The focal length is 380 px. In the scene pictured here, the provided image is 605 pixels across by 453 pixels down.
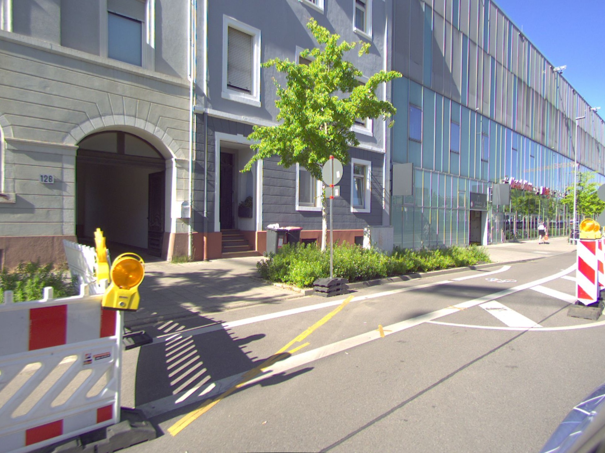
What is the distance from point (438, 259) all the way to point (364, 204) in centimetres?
545

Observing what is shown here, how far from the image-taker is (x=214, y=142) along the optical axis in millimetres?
11751

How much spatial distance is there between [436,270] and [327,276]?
551 cm

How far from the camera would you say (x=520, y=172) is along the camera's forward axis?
33.0 m

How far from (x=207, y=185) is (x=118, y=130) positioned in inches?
113

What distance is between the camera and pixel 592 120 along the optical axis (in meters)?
53.4

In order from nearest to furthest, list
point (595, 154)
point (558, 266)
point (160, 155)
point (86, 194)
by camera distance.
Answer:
point (160, 155) → point (558, 266) → point (86, 194) → point (595, 154)

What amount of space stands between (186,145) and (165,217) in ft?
7.37

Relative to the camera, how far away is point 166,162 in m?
11.3

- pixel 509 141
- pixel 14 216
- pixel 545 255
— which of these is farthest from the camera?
pixel 509 141

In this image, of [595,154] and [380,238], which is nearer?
[380,238]

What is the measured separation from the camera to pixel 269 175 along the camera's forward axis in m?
13.4

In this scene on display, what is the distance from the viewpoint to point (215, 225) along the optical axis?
465 inches

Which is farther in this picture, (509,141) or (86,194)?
(509,141)

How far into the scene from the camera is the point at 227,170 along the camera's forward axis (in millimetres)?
13768

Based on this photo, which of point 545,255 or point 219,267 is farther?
point 545,255

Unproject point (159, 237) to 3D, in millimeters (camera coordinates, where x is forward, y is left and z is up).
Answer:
(11799, 4601, -335)

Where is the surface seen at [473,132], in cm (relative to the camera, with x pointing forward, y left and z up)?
(2640, -1178, 624)

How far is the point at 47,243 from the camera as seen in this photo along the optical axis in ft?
28.4

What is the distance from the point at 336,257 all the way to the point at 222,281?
2812mm

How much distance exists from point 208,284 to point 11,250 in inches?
178

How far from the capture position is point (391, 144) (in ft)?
61.6

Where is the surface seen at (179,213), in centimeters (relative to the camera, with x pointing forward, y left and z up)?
(1094, 366, 37)
